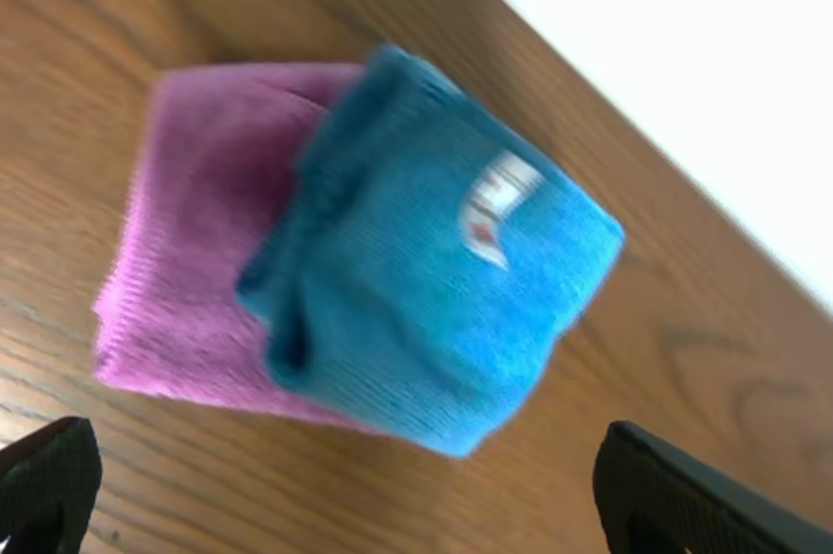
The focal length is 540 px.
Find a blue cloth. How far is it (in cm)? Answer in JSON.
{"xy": [416, 327], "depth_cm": 18.2}
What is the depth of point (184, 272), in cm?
19.1
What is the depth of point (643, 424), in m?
0.358
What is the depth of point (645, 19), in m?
0.288
